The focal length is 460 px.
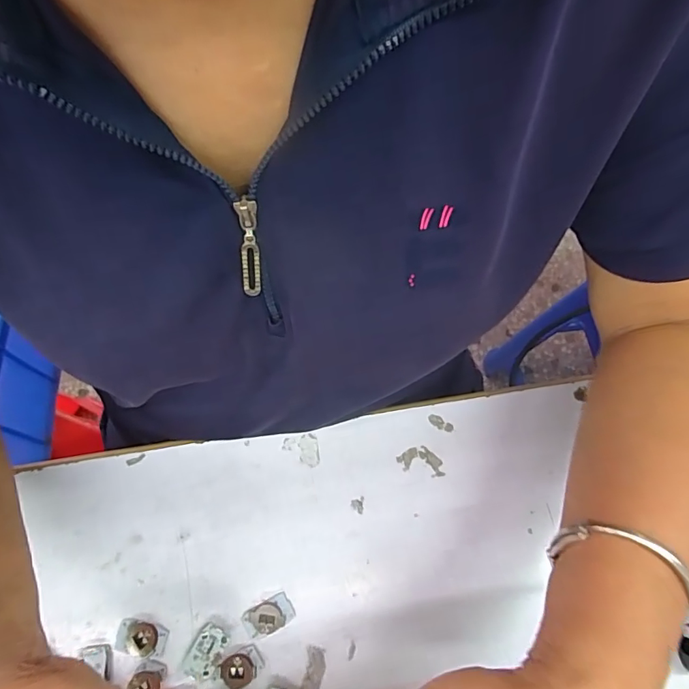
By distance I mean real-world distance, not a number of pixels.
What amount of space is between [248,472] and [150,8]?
0.25 m

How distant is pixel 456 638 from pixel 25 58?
0.33 meters

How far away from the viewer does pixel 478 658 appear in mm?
257

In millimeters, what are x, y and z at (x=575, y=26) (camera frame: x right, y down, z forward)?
(73, -99, 153)

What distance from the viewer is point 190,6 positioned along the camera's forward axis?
6.27 inches

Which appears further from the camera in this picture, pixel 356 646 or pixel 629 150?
pixel 356 646

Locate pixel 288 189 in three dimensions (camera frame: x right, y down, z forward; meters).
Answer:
(-0.023, -0.062, 0.194)

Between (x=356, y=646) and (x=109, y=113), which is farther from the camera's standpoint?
(x=356, y=646)

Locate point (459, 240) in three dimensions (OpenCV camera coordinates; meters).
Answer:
(0.050, -0.044, 0.203)

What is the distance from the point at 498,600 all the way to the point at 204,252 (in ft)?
0.86

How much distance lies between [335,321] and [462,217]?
7.4 centimetres

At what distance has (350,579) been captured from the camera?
28.1cm

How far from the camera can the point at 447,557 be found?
0.937ft

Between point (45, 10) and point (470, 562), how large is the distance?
0.33m

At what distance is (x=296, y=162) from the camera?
18.8 cm

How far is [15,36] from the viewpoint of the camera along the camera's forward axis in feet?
0.48

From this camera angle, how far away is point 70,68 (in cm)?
15.6

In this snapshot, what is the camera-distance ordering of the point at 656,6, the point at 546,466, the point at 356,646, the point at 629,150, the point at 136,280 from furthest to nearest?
the point at 546,466 → the point at 356,646 → the point at 136,280 → the point at 629,150 → the point at 656,6

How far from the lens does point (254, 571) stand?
283 mm

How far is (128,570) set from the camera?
287 mm

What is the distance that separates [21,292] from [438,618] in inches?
11.11

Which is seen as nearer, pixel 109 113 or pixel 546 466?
pixel 109 113

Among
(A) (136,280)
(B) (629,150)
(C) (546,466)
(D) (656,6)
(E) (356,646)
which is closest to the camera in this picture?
(D) (656,6)
